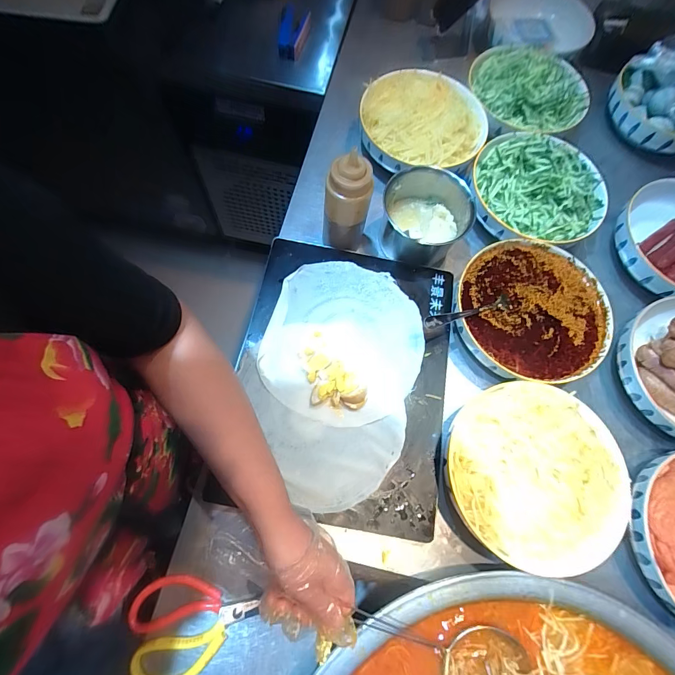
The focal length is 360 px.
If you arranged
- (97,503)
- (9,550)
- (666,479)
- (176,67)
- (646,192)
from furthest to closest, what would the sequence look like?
(176,67) → (646,192) → (666,479) → (97,503) → (9,550)

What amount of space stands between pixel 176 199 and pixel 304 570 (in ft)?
4.06

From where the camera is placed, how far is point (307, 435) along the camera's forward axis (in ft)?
1.60

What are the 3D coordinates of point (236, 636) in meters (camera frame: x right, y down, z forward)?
(-0.118, 0.350, 0.424)

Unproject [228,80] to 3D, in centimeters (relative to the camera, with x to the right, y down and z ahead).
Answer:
(-23.0, -54.5, 76.7)

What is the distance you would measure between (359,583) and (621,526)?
1.070ft

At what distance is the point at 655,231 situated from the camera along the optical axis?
66.1cm

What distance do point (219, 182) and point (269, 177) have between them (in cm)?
19.0

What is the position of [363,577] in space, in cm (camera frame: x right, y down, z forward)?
(3.3, 31.0, 46.7)

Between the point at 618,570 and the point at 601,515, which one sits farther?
the point at 618,570

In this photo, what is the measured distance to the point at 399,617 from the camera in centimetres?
40.0

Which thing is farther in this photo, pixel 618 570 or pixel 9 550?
pixel 618 570

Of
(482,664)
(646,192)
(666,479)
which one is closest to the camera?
(482,664)

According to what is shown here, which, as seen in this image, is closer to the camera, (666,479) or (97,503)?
(97,503)

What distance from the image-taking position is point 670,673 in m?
0.41

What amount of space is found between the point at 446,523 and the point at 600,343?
0.34m

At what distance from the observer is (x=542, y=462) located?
0.45 metres

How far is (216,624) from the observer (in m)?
0.42

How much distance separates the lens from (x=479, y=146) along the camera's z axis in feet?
2.07

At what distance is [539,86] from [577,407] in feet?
1.83

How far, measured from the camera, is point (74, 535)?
8.75 inches

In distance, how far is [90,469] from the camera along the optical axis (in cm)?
22.5

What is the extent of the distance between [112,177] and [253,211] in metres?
0.52
